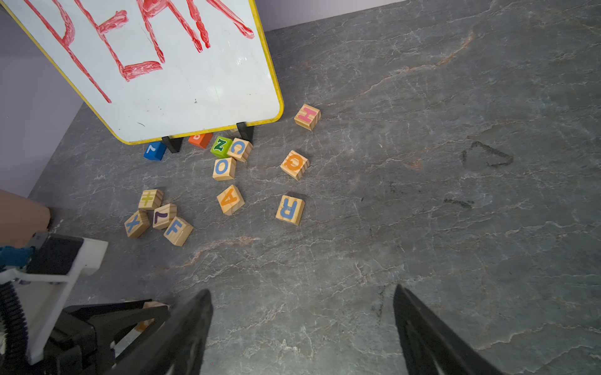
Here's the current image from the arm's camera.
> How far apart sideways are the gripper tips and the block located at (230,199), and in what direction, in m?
Just about 0.104 metres to the left.
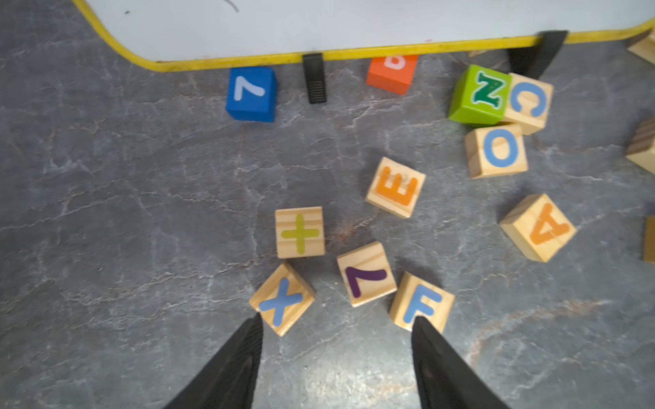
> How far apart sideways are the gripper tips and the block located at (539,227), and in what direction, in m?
Just about 0.133 metres to the right.
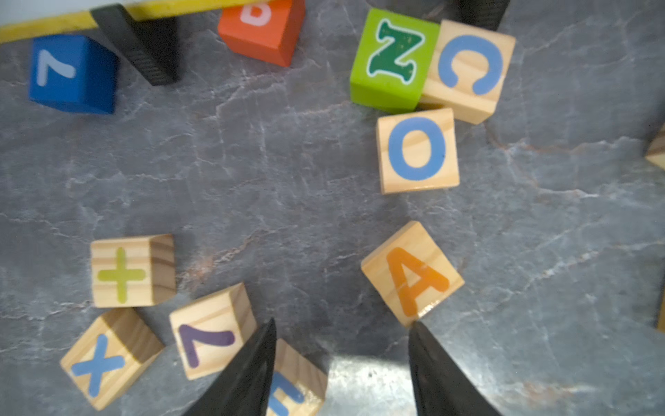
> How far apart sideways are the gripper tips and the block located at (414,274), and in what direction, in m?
Just about 0.032 metres to the right.
